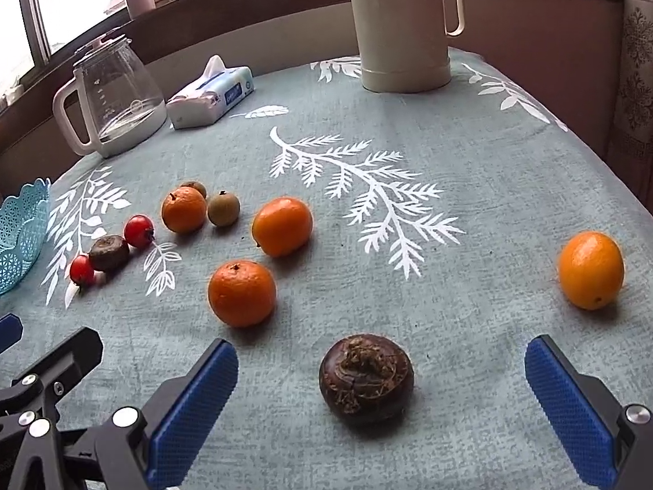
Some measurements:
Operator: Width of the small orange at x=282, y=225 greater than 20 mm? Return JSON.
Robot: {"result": true}
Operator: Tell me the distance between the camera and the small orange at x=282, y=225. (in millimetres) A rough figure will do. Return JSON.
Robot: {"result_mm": 220}
